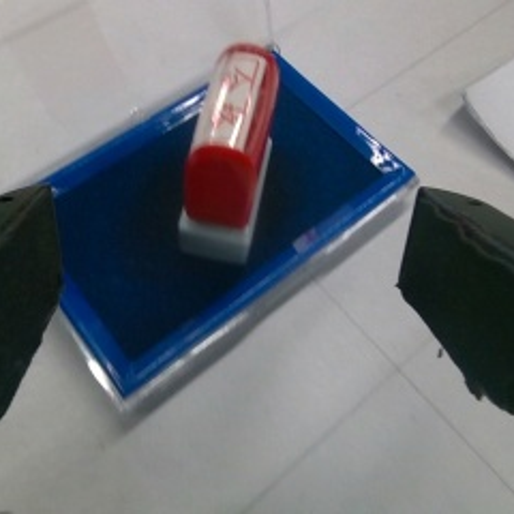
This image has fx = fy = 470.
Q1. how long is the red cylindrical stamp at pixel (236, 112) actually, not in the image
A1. 5.2 cm

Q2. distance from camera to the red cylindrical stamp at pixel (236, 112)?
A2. 12.0 cm

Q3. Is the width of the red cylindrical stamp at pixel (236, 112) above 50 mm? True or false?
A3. false

